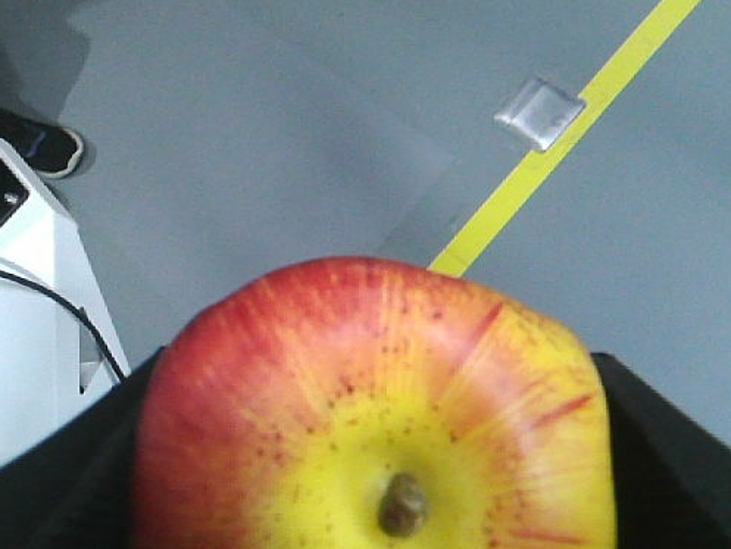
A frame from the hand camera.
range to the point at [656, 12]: 1204 millimeters.
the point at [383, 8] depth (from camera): 1454 millimeters.
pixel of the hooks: Hooks not found.
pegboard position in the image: Pegboard not visible.
